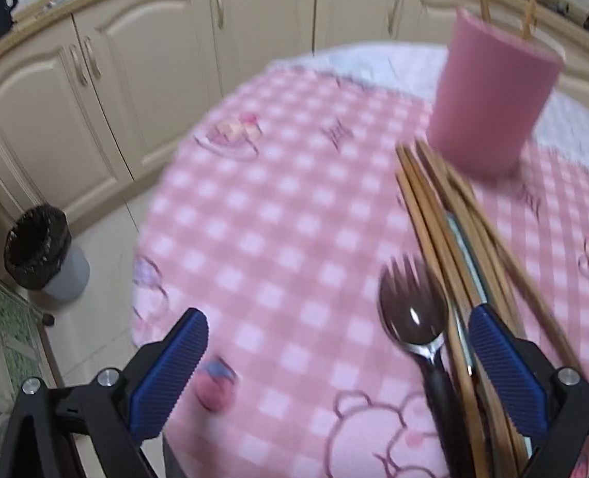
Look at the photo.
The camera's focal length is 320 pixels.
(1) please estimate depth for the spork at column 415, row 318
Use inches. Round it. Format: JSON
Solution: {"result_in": 6}
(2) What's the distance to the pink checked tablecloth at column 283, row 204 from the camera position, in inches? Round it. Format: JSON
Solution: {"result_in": 8}
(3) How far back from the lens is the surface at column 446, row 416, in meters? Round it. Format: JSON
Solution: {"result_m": 0.12}
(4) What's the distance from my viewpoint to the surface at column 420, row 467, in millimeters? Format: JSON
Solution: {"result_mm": 108}
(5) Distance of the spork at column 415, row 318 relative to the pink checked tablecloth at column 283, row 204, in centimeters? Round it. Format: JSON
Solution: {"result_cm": 10}
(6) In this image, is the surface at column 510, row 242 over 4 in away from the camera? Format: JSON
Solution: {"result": true}
